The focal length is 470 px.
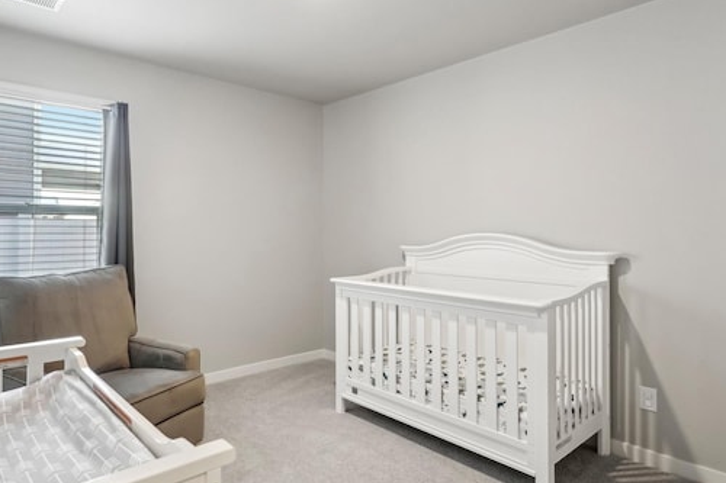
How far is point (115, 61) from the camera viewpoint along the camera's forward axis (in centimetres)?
296

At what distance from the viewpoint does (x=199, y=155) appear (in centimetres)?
341

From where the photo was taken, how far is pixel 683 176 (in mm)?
2389

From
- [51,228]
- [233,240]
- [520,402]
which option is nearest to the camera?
[520,402]

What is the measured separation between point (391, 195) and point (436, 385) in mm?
1659

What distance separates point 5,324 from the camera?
2.18 metres

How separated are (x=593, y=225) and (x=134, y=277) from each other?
275cm

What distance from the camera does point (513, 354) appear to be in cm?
218

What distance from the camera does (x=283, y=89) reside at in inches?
148

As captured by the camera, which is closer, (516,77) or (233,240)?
(516,77)

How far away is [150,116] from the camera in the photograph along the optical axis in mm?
3137

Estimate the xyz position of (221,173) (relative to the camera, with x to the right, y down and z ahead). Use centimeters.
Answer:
(-110, -53, 354)

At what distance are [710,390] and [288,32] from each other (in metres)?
2.80

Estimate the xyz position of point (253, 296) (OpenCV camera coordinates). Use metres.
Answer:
(-0.90, 0.45, 3.80)

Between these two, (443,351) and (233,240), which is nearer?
(443,351)

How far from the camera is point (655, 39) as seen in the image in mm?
2439

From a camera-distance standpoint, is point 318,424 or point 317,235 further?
point 317,235

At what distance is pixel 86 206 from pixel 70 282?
66 cm

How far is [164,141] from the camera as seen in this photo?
322cm

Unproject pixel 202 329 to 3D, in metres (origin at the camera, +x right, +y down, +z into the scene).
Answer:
(-1.20, 0.66, 3.46)

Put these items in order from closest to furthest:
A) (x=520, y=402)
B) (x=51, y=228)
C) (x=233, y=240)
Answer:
1. (x=520, y=402)
2. (x=51, y=228)
3. (x=233, y=240)

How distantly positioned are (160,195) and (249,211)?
0.73 m

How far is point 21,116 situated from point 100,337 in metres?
1.43
